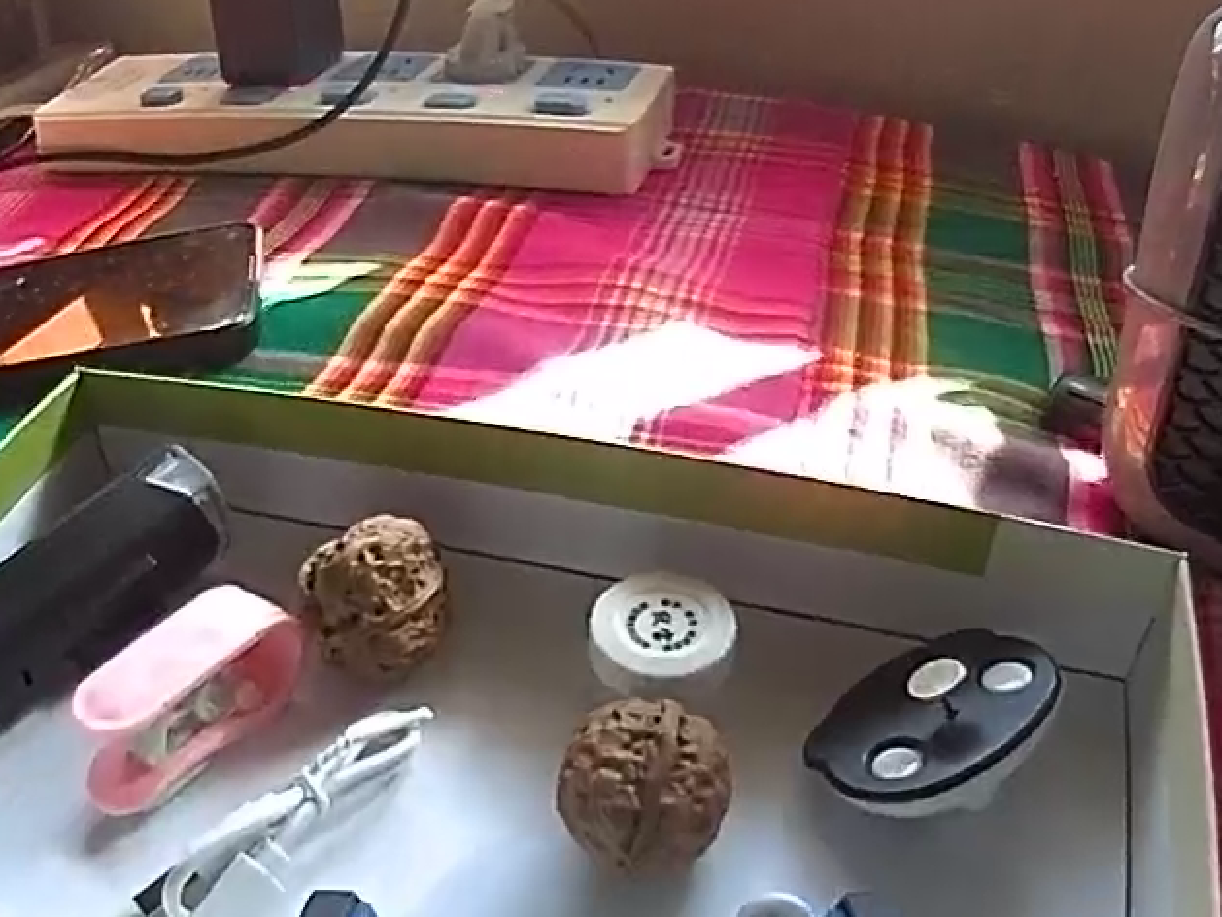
Q: Moving the pink clip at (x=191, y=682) only sideways to close the gap with the walnut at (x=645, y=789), does it go left or right?
A: Right.
Q: With the camera looking straight north, which compass direction, east or west, leads from the pink clip toward the walnut?
A: East.
